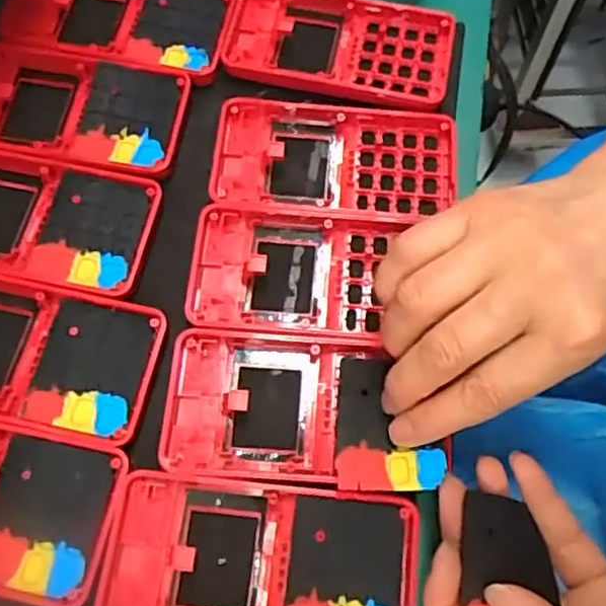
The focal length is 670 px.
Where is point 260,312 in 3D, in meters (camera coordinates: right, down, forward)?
(-0.020, 0.004, 0.315)

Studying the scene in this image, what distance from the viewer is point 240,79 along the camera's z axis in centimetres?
35.8

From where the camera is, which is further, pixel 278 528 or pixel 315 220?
pixel 315 220

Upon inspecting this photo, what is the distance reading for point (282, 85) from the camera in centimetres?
35.3

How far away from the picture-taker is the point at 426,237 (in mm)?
257

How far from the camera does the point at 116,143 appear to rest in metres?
0.34

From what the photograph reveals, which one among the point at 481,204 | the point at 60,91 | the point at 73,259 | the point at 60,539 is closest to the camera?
the point at 481,204

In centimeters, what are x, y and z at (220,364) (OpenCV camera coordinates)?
(-3.7, 2.7, 30.8)

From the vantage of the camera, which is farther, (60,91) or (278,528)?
(60,91)

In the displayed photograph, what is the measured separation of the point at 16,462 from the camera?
28.8cm

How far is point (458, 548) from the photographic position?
259 mm

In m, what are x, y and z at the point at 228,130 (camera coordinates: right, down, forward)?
(-0.039, -0.090, 0.343)

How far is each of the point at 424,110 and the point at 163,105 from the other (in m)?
0.14

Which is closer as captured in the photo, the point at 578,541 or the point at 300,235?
the point at 578,541

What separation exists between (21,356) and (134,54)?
0.560 feet

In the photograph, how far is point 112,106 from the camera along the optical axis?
0.34 meters

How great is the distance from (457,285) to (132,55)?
22.9cm

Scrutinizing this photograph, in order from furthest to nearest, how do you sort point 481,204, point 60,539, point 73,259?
point 73,259, point 60,539, point 481,204

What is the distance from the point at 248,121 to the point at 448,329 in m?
0.17

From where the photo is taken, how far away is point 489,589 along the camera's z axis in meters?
0.25

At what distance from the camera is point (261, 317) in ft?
1.03

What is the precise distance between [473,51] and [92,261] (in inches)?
9.50

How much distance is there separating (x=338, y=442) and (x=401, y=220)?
108 millimetres
